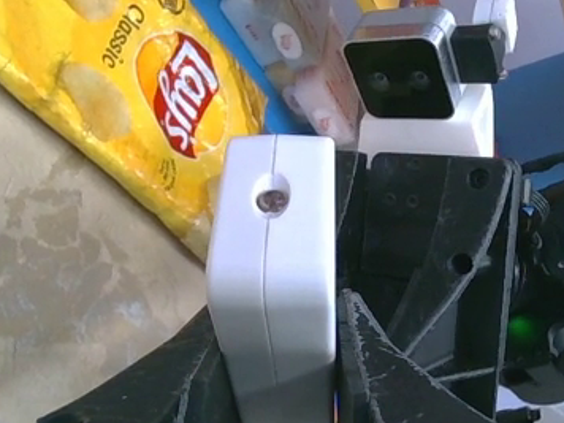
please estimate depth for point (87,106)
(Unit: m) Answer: Around 0.333 m.
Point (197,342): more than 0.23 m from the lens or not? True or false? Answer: False.
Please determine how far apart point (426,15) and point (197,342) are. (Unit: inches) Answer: Around 6.8 in.
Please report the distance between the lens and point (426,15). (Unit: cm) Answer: Around 23.1 cm.
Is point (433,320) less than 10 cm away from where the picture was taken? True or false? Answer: False.
